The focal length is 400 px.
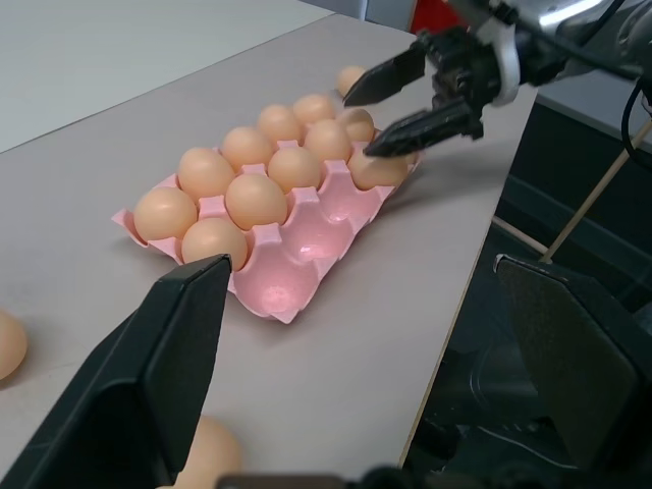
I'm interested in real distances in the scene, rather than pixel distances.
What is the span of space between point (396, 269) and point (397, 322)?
47 millimetres

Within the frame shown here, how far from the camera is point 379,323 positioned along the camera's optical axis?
0.258 m

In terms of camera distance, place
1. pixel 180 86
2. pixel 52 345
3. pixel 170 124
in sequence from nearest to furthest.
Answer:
pixel 52 345 < pixel 170 124 < pixel 180 86

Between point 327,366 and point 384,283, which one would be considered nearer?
point 327,366

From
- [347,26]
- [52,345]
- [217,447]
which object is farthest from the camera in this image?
[347,26]

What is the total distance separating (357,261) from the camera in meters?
0.295

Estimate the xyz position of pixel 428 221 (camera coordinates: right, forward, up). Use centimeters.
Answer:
(8.5, 33.7, 2.1)

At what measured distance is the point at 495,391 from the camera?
1.459 ft

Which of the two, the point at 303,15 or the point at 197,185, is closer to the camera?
the point at 197,185

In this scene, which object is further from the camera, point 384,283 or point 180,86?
point 180,86

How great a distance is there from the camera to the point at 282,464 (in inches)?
7.56

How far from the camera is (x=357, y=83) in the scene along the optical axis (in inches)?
13.43

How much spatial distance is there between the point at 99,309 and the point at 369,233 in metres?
0.194

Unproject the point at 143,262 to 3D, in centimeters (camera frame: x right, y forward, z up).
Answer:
(-12.3, 26.7, -1.0)

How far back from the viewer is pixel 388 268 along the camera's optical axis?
294 millimetres

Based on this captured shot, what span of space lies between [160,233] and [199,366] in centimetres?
18.5

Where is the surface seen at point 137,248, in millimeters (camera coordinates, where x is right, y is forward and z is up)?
(-131, 275, -1)

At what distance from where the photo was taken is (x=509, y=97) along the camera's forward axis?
296mm

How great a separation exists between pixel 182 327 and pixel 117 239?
23.9 centimetres

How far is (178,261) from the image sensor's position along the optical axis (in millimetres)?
238

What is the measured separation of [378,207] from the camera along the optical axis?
294 millimetres

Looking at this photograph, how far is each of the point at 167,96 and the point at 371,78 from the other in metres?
0.225

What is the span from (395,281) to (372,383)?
8.1 centimetres
